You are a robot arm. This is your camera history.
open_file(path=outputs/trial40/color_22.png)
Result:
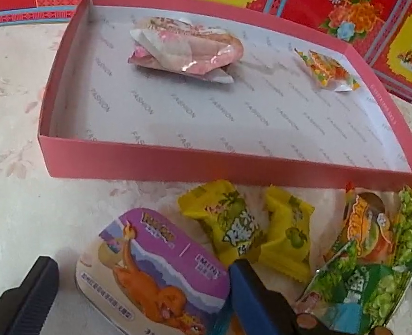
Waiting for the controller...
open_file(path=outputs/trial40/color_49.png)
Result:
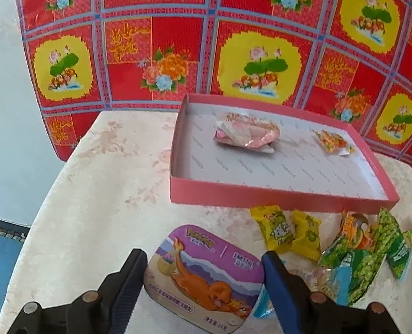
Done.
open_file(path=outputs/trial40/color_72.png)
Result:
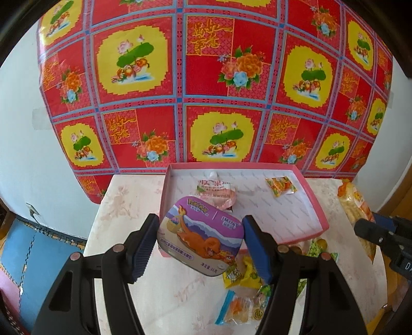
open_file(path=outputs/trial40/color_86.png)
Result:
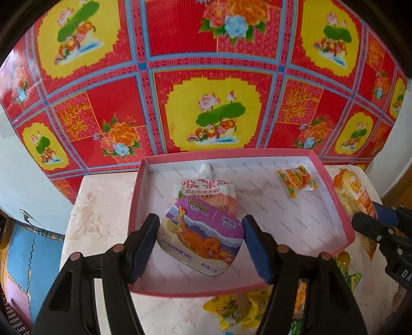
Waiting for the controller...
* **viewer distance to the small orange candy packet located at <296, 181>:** 0.19 meters
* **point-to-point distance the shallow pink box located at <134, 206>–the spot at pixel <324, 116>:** 0.29 meters
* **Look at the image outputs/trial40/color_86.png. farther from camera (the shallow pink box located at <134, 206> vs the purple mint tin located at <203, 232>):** the shallow pink box
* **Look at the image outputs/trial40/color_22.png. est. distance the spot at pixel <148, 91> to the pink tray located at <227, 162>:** 0.08 meters
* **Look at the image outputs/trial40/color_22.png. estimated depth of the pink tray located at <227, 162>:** 0.14 meters
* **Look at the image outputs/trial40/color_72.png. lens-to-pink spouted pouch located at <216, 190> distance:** 0.25 meters
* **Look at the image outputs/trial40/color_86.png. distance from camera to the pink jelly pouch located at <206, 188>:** 0.17 meters
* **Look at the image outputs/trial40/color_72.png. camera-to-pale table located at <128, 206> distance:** 0.25 meters
